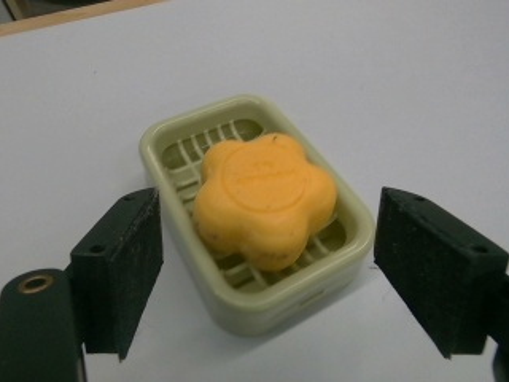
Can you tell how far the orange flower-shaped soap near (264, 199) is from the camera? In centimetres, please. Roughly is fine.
14 cm
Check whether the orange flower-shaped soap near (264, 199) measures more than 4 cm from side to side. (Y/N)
Y
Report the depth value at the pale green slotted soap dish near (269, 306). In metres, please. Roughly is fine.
0.14 m
